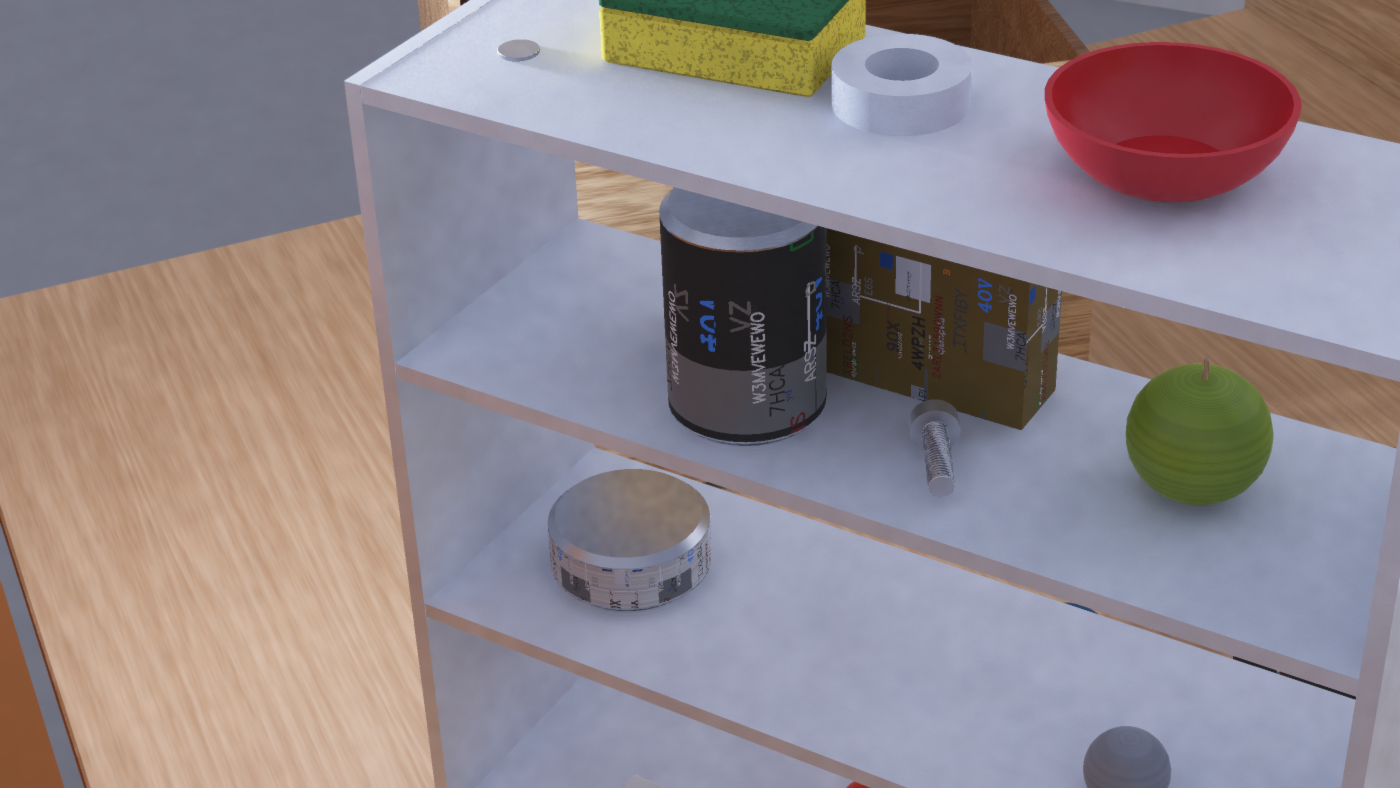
Find the distance between the bowl at [1171, 118] and the camera.
About 38.9 in.
Tell me the distance between the can at [630, 539] and the point at [439, 211].
7.8 in
What's the depth to the coin at [518, 50]?
Approximately 42.5 in.
